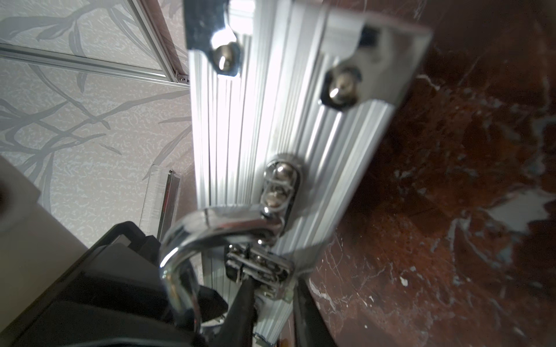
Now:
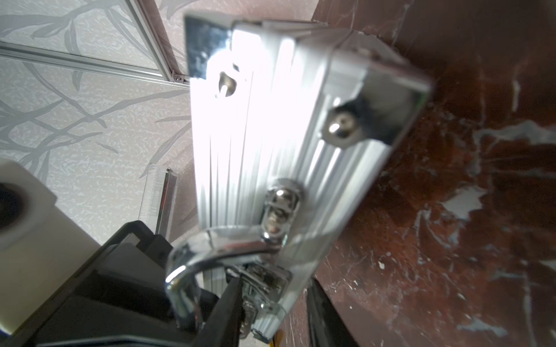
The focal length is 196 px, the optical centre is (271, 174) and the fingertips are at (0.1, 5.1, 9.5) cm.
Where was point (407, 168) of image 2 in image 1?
[436, 167]
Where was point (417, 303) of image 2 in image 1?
[453, 332]
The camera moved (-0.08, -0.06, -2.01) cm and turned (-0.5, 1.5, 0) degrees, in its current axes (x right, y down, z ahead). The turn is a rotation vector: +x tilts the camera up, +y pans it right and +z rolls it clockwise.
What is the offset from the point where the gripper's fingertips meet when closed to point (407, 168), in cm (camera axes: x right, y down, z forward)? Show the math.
Same point in image 1: (436, 167)
Lens distortion: small
Corrected for the turn = (436, 167) rotated by (0.5, -1.5, 0) degrees = (427, 165)
Disparity in x = 427 - 407 = 20 px
Pixels from centre = 427 - 271 = 156 px
Depth = (focal length · move right - pixels from centre · move ahead) / disparity = (196 · (-0.08) - 156 · (-2.01)) / 20 = (-15.68 - (-313.56)) / 20 = 297.88 / 20 = 14.9 cm
Right of the camera = (x - centre x) · depth / focal length = (407 - 271) · 14.9 / 196 = 10.3 cm
Down from the camera = (y - centre y) · depth / focal length = (168 - 174) · 14.9 / 196 = -0.5 cm
From the fingertips = (right, down, depth) - fingertips = (10.3, -0.5, 14.9) - (0.1, 5.1, 9.5) = (10.2, -5.6, 5.4) cm
Between the fingers? no
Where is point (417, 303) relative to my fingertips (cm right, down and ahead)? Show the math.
Same point in image 1: (453, 332)
Lens distortion: small
Corrected for the turn = (453, 332) rotated by (0.5, -1.5, 0) degrees = (442, 326)
Disparity in x = 442 - 417 = 25 px
Pixels from centre = 442 - 271 = 171 px
Depth = (focal length · move right - pixels from centre · move ahead) / disparity = (196 · (-0.08) - 171 · (-2.01)) / 25 = (-15.68 - (-343.71)) / 25 = 328.03 / 25 = 13.1 cm
Right of the camera ≈ 9.8 cm
Down from the camera ≈ 8.1 cm
From the fingertips = (right, down, depth) - fingertips = (9.8, 8.1, 13.1) - (0.1, 5.1, 9.5) = (9.7, 3.0, 3.6) cm
Between the fingers? no
